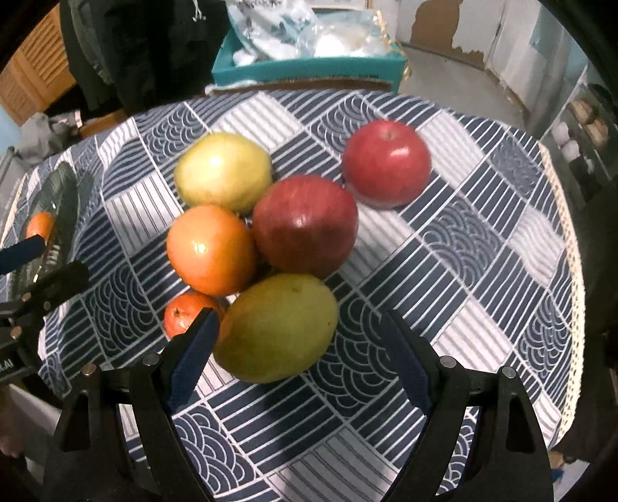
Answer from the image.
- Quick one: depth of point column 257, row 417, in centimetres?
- Estimated at 13.7 centimetres.
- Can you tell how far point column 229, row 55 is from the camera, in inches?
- Depth: 14.3 inches.
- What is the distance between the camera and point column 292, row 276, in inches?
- Looks like 5.2 inches.
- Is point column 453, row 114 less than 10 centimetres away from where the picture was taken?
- No.
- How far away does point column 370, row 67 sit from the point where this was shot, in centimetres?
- That's 30.7 centimetres.
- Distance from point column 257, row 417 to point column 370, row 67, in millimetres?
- 489 millimetres
